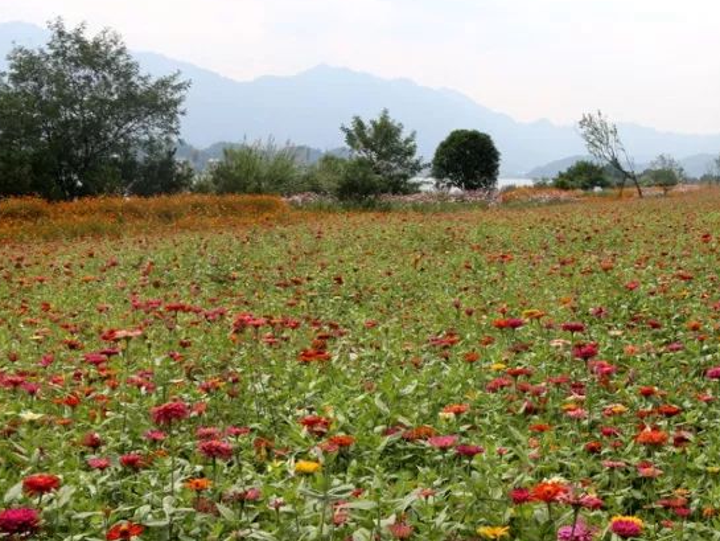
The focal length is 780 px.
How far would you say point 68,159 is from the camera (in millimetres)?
35151

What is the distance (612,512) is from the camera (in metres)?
2.96

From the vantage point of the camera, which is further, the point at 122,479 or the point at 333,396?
the point at 333,396

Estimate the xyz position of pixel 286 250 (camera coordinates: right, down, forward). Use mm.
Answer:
(-1131, -305, 12719)

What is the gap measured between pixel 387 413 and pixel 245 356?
171 cm

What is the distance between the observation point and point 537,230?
14.5m

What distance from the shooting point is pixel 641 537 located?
2659mm

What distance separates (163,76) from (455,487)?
3886 centimetres

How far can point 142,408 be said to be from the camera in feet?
14.0

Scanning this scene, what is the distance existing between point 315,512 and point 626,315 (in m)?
4.49

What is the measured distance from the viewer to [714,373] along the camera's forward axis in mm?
3727

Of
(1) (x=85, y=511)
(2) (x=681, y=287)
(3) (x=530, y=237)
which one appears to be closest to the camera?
(1) (x=85, y=511)

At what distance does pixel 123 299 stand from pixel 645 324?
510 centimetres

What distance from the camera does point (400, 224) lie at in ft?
58.6

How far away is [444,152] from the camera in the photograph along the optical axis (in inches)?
1934

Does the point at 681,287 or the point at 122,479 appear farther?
the point at 681,287

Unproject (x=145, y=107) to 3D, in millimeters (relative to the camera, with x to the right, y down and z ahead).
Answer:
(-9223, -7123, 36406)

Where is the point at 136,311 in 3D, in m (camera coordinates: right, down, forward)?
(-1.91, 0.37, 7.16)

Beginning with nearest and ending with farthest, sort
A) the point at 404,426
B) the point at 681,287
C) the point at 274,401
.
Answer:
the point at 404,426
the point at 274,401
the point at 681,287

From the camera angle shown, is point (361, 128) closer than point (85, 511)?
No

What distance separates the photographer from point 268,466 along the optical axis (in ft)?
10.3

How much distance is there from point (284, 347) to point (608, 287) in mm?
3483

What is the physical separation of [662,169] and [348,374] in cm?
6321
